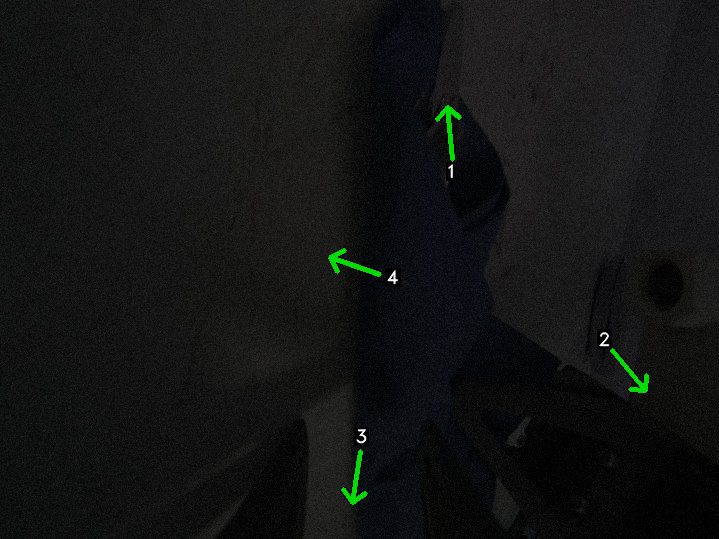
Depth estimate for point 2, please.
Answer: 6.0 in
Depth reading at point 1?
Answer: 3.8 in
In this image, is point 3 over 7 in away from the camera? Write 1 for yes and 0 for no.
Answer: 0
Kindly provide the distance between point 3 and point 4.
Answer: 4.0 in
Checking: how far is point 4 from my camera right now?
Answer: 3.5 in
